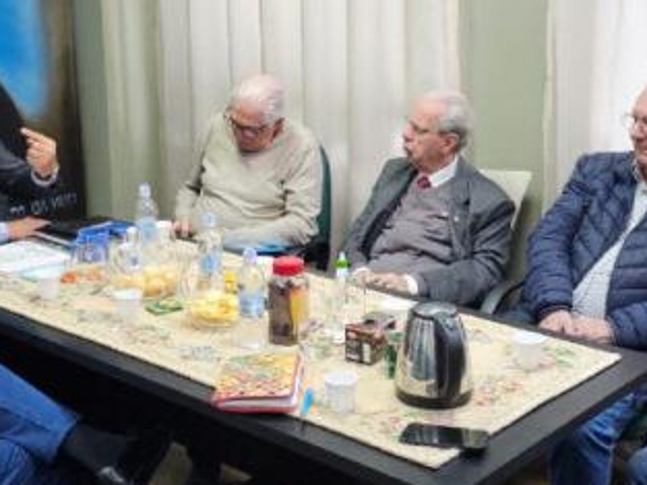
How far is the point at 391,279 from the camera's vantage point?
9.68 feet

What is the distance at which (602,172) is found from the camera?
9.89 feet

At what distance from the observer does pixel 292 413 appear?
6.65 feet

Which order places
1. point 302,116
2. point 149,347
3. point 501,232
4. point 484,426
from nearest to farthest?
point 484,426 → point 149,347 → point 501,232 → point 302,116

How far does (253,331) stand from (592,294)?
3.23 ft

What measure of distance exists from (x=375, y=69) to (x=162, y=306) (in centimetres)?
137

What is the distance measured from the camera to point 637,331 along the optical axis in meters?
2.69

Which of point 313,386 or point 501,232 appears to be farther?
point 501,232

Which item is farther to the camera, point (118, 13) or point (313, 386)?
point (118, 13)

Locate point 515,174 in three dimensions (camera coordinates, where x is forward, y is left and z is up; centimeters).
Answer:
(338, -59, 21)

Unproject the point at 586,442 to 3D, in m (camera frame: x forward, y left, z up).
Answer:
(2.55, -0.60, -0.46)

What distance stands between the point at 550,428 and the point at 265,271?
36.7 inches

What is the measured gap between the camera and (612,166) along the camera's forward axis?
2996 mm

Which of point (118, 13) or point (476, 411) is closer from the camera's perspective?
point (476, 411)

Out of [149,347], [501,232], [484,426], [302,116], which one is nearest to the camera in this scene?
[484,426]

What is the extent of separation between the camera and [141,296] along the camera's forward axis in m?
2.59

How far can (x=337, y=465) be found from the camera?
6.18ft

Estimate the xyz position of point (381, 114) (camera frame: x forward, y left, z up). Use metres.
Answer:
(3.66, -0.19, 0.42)

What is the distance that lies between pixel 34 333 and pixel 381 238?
1.18 metres

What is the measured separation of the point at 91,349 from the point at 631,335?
128 cm

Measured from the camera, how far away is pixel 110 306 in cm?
263

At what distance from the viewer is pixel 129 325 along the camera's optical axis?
250cm

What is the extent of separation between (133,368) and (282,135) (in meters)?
1.55
